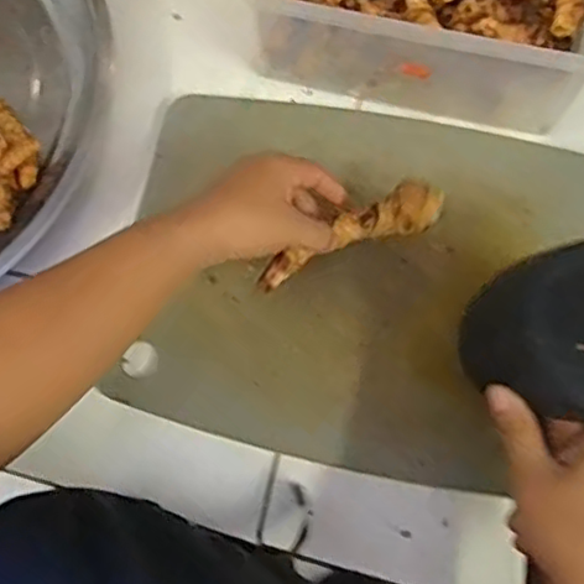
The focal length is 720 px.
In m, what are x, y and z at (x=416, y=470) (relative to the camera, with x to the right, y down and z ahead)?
(0.088, 0.125, 0.550)

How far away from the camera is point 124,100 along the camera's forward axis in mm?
614

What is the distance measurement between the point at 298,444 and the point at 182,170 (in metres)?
0.241

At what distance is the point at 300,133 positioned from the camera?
2.024 feet

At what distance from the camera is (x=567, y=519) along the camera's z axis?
42.4cm

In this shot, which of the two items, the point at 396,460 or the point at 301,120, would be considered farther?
the point at 301,120

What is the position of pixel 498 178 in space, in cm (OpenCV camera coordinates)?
(17.0, -9.5, 60.2)

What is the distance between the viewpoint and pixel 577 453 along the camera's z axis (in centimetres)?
45.4

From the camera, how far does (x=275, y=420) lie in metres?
0.565

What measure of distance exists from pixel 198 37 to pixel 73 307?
0.338m

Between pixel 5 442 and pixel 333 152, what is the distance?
344 mm

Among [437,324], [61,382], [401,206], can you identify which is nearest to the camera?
[61,382]

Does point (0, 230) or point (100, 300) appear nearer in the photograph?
point (100, 300)

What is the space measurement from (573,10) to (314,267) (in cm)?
29.1

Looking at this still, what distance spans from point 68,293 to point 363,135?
30.2 cm

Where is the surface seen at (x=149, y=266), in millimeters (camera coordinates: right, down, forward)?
(-91, -16, 456)

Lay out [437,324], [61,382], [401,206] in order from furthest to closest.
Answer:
[437,324] → [401,206] → [61,382]

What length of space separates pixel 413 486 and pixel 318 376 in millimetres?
101

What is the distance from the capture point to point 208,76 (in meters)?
0.638

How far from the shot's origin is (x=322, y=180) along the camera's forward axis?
1.760 feet

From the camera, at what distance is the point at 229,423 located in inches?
22.25

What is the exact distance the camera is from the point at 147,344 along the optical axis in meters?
0.569

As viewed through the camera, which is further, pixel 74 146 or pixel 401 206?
pixel 74 146
